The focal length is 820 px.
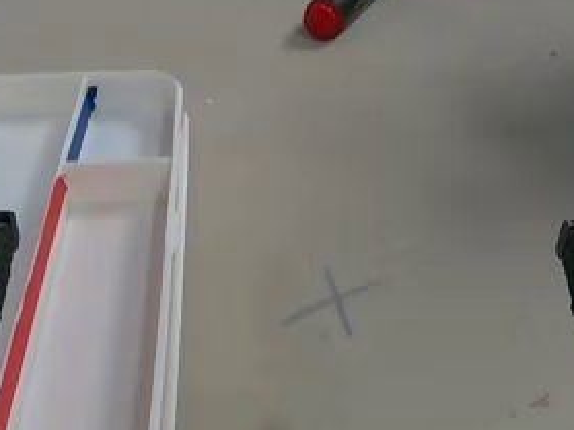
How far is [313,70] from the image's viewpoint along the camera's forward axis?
1.055 feet

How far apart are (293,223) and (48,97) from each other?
98 mm

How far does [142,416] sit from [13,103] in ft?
0.45

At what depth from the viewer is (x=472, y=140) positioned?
285 millimetres

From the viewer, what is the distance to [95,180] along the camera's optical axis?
9.36 inches

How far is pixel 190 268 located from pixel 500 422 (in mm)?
90

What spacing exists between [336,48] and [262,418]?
0.19 m

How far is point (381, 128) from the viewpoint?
0.29 metres

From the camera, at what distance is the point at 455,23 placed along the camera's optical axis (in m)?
0.36

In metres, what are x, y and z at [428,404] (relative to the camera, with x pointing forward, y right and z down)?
(0.193, 0.033, 0.044)

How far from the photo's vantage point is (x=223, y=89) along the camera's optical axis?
30.6cm

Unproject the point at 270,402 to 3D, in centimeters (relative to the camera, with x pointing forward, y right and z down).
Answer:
(19.1, -0.4, 4.4)

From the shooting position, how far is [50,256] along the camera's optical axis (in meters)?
0.22

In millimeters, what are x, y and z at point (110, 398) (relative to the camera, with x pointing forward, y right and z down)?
(190, -42, 43)

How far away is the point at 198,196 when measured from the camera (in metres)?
0.25

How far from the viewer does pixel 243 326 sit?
8.29 inches
